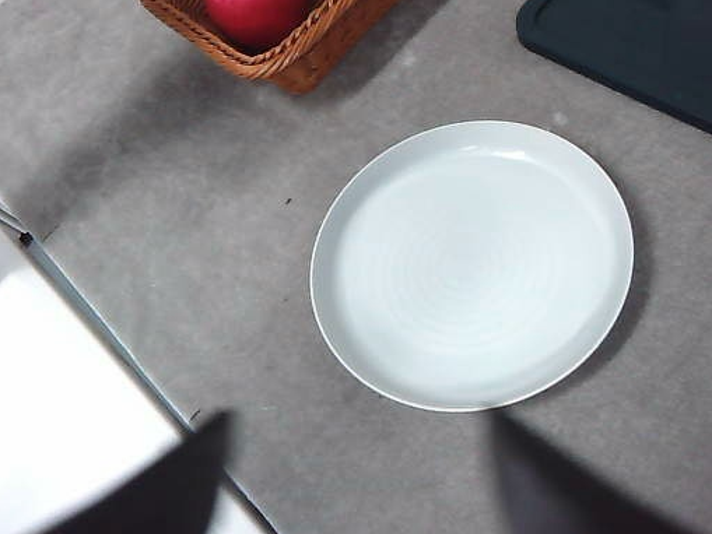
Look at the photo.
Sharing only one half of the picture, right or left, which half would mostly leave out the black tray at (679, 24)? left
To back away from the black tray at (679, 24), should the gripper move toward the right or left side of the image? left
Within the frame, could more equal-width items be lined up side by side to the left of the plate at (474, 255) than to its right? yes
